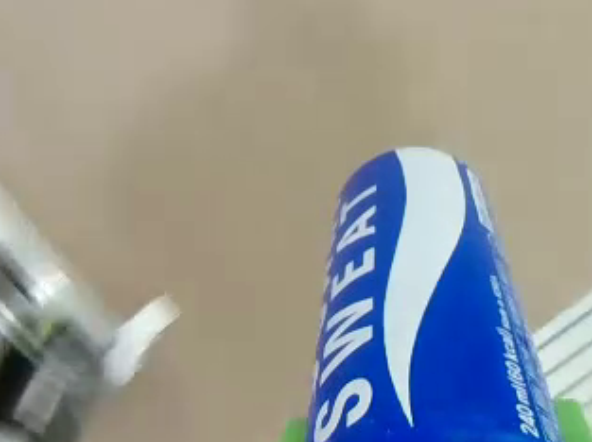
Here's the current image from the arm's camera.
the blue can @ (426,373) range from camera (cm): 11.7
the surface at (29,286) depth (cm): 38.8
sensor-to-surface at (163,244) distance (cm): 39.5
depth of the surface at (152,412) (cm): 42.3
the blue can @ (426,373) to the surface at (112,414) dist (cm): 35.2
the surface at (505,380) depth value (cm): 11.5
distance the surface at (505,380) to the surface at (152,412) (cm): 34.8
